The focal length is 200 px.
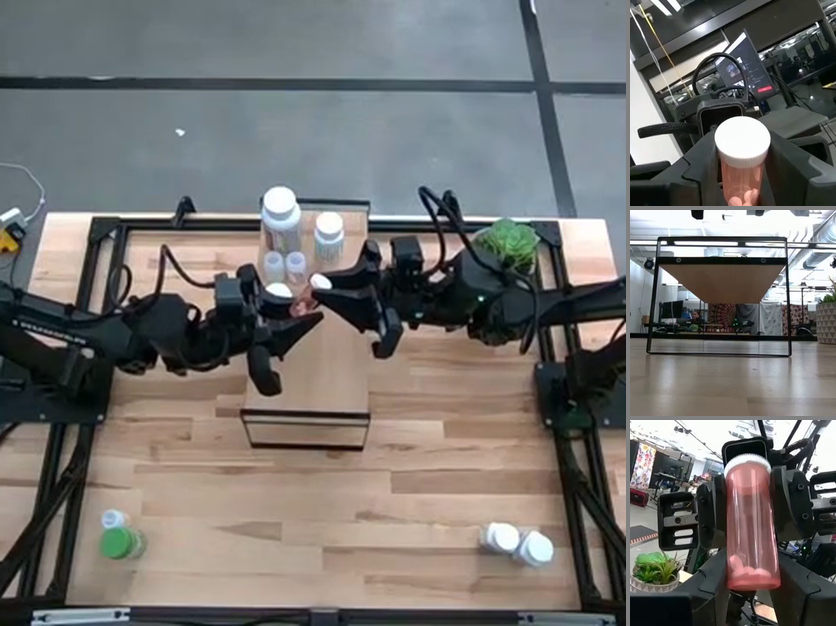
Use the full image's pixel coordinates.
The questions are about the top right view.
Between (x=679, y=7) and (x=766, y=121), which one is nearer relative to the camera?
(x=766, y=121)

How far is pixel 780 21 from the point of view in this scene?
3.29 meters

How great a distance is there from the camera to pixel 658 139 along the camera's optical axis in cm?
327.6

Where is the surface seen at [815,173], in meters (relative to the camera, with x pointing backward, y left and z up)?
(-0.063, -0.026, -0.022)

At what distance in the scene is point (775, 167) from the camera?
83 mm

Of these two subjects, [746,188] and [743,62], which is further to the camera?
[743,62]

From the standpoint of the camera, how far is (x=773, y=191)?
88 millimetres

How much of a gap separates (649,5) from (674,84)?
1.37 metres

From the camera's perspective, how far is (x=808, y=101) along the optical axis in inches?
139.53

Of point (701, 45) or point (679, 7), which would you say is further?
point (701, 45)

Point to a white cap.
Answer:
[742, 142]

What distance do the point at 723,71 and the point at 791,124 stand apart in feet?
1.77

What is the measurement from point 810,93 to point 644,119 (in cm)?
286.4

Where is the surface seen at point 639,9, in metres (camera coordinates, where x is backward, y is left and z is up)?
(-3.252, 1.573, 1.561)

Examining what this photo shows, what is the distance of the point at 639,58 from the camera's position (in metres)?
3.43

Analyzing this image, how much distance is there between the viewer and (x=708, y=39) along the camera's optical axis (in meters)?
3.37

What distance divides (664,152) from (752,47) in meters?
2.89

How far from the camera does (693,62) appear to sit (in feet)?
11.27
